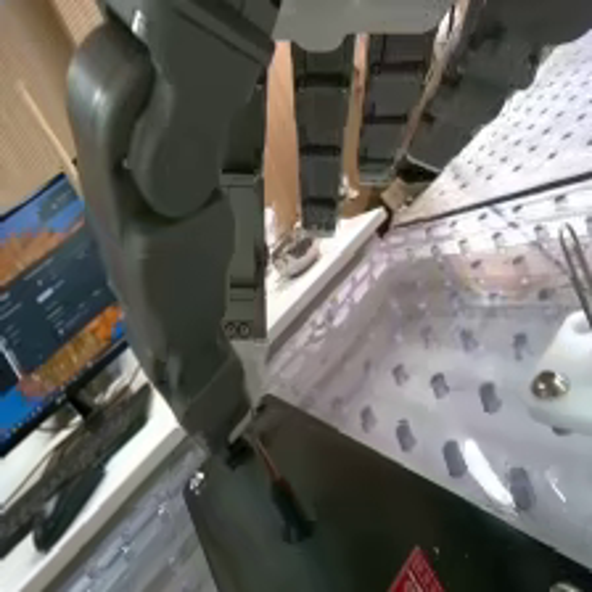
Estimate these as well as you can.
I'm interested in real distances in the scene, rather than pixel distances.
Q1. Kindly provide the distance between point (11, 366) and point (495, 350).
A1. It's about 932 mm.

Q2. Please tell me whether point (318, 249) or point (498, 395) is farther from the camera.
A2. Point (318, 249) is deeper.

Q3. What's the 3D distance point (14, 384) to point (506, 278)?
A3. They're about 931 mm apart.

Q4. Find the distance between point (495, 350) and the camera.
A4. It's roughly 151 mm from the lens.

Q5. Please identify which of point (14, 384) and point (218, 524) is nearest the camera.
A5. Pretty sure it's point (218, 524).

